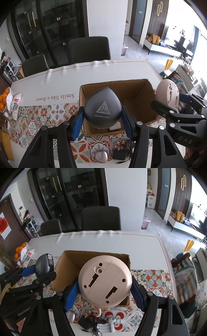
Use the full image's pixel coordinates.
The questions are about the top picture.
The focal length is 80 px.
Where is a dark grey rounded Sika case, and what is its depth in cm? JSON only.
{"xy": [103, 108], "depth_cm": 9.7}
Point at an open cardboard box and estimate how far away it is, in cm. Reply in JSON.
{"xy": [135, 90], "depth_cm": 29.6}
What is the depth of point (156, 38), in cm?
153.7
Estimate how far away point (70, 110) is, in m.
0.34
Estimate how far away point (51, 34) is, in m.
0.91
